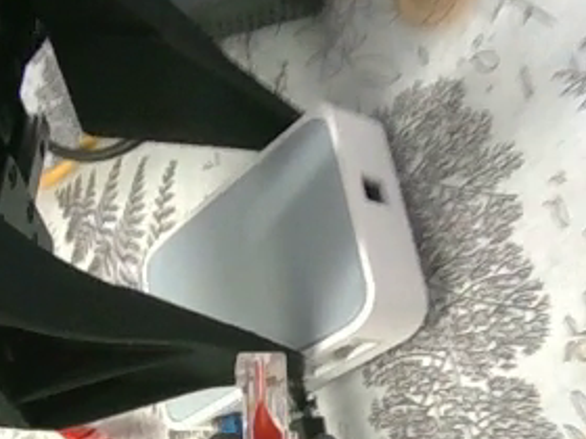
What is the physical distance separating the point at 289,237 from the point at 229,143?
1.56 inches

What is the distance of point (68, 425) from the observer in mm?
246

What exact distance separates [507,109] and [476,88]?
0.042ft

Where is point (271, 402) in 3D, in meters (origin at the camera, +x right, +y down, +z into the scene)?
(-0.004, 0.030, 0.143)

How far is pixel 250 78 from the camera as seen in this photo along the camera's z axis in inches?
10.62

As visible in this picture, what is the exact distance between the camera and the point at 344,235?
0.252 metres

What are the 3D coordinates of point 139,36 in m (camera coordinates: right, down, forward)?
(-0.042, -0.049, 0.252)

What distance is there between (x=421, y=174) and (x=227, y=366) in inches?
3.22

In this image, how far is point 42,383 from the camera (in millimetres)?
228

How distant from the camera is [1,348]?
0.709 feet

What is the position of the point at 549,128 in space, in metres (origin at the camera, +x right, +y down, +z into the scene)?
(0.066, -0.023, 0.240)

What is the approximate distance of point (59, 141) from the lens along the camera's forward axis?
16.01 inches

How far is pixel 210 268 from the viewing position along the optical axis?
29.6cm

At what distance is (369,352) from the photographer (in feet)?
0.850

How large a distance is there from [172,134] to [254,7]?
0.046 metres

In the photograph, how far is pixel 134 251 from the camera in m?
0.372

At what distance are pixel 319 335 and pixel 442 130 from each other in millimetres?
68

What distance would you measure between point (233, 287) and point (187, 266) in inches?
1.04
